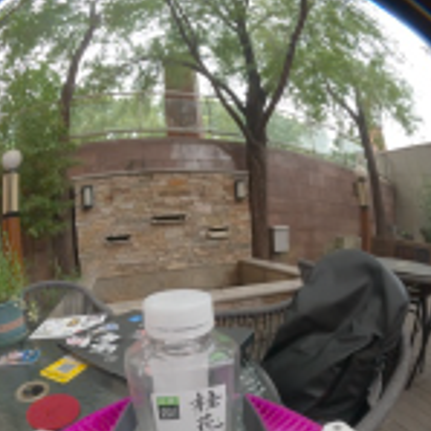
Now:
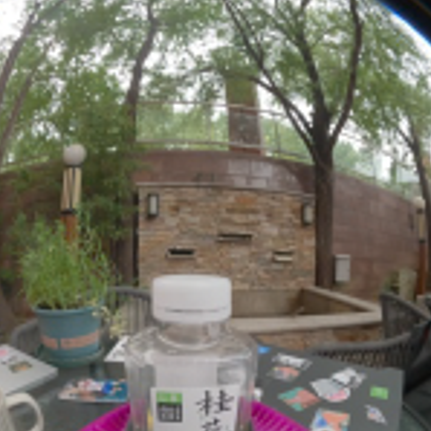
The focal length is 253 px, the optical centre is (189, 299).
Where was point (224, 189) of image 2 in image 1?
[155, 174]
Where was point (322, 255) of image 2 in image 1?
[258, 228]
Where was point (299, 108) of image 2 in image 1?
[233, 90]
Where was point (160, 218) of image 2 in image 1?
[96, 208]
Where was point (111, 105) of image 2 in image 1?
[45, 106]
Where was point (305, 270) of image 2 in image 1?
[241, 243]
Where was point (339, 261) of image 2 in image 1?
[277, 232]
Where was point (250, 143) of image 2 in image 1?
[185, 126]
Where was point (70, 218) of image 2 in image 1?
[11, 220]
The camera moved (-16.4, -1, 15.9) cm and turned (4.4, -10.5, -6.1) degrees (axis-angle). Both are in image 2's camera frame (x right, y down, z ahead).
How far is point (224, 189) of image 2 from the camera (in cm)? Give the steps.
Same point in image 1: (155, 174)
Lens distortion: too large to triangulate
Depth by eye ≈ 317.6 cm
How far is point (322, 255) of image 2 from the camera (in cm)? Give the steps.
Same point in image 1: (258, 228)
Lens distortion: too large to triangulate
Depth by eye ≈ 337.4 cm
